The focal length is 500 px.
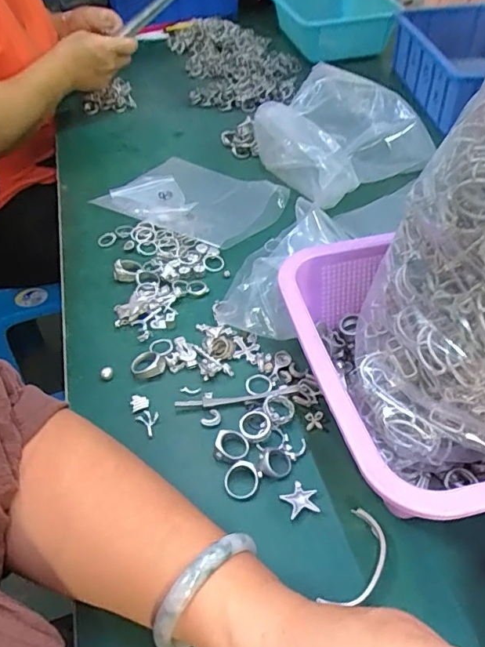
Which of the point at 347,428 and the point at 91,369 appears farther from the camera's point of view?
the point at 91,369

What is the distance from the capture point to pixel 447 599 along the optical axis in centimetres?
28.8

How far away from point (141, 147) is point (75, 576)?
571mm

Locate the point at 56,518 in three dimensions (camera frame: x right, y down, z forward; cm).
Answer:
(-9.7, 10.2, 25.5)

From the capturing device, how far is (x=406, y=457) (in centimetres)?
30.1

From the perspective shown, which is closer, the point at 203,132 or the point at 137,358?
the point at 137,358

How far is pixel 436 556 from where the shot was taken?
0.302 meters

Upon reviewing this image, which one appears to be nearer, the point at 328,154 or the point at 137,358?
the point at 137,358

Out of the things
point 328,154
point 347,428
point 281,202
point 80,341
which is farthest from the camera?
point 281,202

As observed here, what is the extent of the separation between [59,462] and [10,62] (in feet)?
1.952

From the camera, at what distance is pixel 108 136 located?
28.63 inches

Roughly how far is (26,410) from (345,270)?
254 millimetres

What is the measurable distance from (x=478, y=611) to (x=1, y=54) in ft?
2.447

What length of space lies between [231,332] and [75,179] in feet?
1.084

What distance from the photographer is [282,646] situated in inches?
8.02

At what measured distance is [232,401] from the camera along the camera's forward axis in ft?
1.263

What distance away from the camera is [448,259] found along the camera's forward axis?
25.9 centimetres

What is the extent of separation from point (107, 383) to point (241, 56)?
2.366 ft

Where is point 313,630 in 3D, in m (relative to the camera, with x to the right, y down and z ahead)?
(0.030, 0.129, 0.204)

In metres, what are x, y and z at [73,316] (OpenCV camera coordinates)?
(-0.157, -0.006, 0.460)

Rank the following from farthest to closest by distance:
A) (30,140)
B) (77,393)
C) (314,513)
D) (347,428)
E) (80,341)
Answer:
1. (30,140)
2. (80,341)
3. (77,393)
4. (314,513)
5. (347,428)

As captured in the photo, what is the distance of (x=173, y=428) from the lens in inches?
14.67

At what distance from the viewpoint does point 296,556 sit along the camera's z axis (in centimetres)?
30.0
